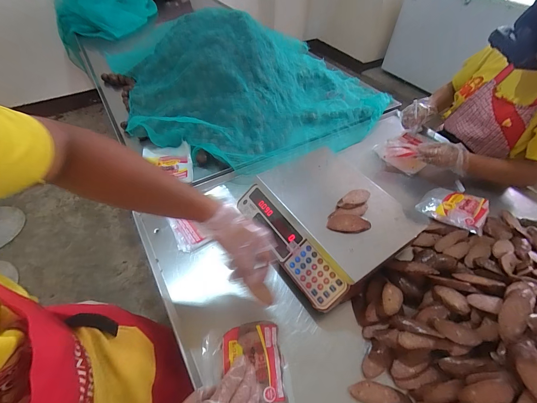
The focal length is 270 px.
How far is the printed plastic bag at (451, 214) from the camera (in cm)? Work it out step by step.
Edge pixels: (423, 197), (486, 218)
Actual size ≈ 18.9 cm
Apparent size = sqrt((486 - 423)^2 + (218 - 197)^2) = 66 px
Distance = focal length * actual size / apparent size = 270 * 18.9 / 66 = 77.3 cm
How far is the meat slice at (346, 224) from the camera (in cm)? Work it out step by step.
Edge pixels: (327, 222), (371, 225)
Actual size ≈ 9.9 cm
Apparent size = sqrt((371 - 327)^2 + (225 - 222)^2) = 44 px
Distance = focal length * actual size / apparent size = 270 * 9.9 / 44 = 60.8 cm
